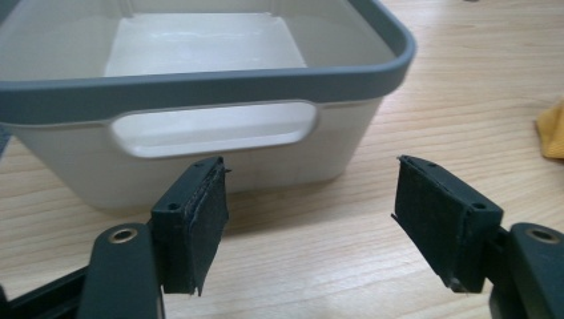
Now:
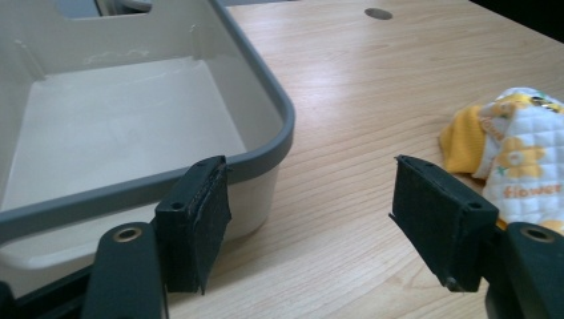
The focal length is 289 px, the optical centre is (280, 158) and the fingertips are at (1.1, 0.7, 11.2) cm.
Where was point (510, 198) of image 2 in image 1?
out of view
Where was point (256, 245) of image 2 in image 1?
[333, 193]
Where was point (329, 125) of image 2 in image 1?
[410, 93]
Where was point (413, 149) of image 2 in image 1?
[504, 129]
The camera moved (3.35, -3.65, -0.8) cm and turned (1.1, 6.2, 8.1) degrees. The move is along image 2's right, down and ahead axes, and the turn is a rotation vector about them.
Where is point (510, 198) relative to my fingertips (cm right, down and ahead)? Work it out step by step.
Match in image 1: out of view, so can't triangulate
Depth by eye ≈ 20.3 cm
Right of the camera = (x − centre x) × depth ÷ focal length = (510 − 280) × 20.3 ÷ 289 = 16.2 cm
Down from the camera = (y − centre y) × depth ÷ focal length = (198 − 158) × 20.3 ÷ 289 = 2.8 cm
From the fingertips = (right, down, depth) − fingertips = (16.2, 2.8, 20.3) − (1.1, 0.7, 11.2) = (15.1, 2.1, 9.1) cm
Would the fingertips close on that exact spot? no
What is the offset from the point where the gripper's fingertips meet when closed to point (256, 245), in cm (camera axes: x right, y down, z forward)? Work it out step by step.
Match in image 1: (333, 193)
Lens distortion: small
With the camera's turn undone = (333, 193) rotated by (-1.1, -6.2, -8.1) degrees = (306, 193)
Parallax in y = 193 − 245 = -52 px
Pixels from centre = 193 − 158 = 35 px
Depth = (focal length × move down − pixels from centre × move ahead) ÷ parallax = (289 × (-3.65) − 35 × (-0.8)) ÷ (-52) = (-1054.85 − (-28)) ÷ (-52) = -1026.85 ÷ (-52) = 19.7 cm
Right of the camera = (x − centre x) × depth ÷ focal length = (256 − 280) × 19.7 ÷ 289 = -1.6 cm
Down from the camera = (y − centre y) × depth ÷ focal length = (245 − 158) × 19.7 ÷ 289 = 5.9 cm
From the fingertips = (right, down, depth) − fingertips = (-1.6, 5.9, 19.7) − (1.1, 0.7, 11.2) = (-2.7, 5.2, 8.5) cm
Would the fingertips close on that exact spot? no
